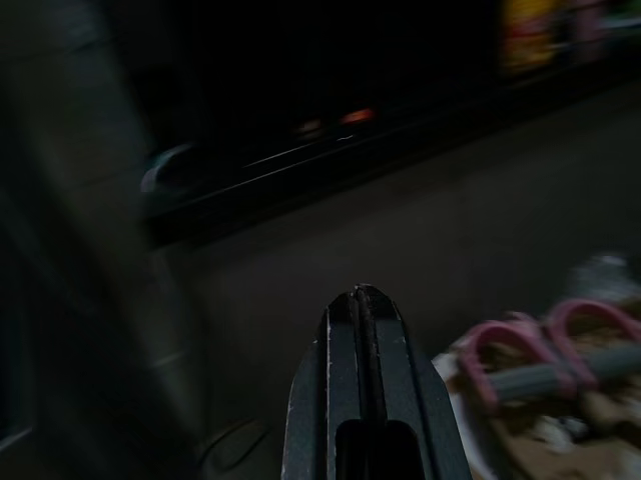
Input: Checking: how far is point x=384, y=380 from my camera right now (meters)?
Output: Along the camera's viewing axis, point x=384, y=380 is 0.07 m out.
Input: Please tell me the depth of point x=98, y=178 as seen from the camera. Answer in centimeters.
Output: The distance between the lens and point x=98, y=178 is 85 cm.
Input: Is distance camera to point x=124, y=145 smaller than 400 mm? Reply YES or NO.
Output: NO
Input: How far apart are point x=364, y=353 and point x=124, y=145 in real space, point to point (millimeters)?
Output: Point x=364, y=353 and point x=124, y=145 are 895 mm apart.
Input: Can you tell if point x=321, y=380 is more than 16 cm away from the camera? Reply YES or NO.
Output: NO
